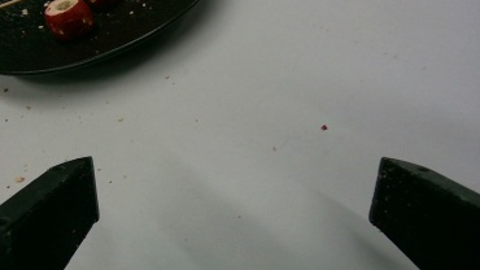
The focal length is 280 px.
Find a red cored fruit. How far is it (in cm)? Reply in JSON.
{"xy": [69, 16], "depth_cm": 18.6}
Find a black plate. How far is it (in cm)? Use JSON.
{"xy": [8, 44], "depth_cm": 20.1}
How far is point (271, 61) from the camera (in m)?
0.167
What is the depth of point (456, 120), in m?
0.125
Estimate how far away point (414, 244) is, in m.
0.071
